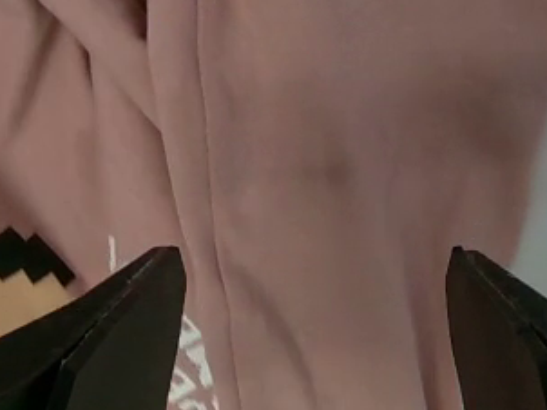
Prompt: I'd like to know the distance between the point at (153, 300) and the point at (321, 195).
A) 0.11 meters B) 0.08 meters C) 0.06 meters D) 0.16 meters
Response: A) 0.11 meters

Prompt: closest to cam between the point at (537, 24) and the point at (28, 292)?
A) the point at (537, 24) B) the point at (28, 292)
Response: A) the point at (537, 24)

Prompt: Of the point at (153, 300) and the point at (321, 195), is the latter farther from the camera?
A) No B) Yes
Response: B) Yes

